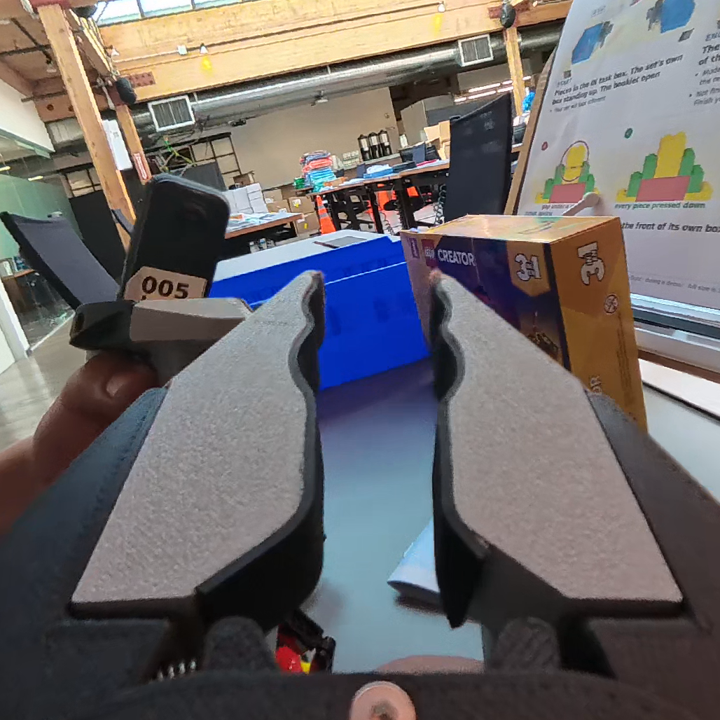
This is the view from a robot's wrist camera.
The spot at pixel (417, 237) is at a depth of 16.3 inches.
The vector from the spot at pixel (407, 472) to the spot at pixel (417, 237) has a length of 6.7 inches.
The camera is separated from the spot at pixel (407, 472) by 14.8 inches.
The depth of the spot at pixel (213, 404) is 3.6 inches.
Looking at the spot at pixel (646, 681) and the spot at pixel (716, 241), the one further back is the spot at pixel (716, 241).
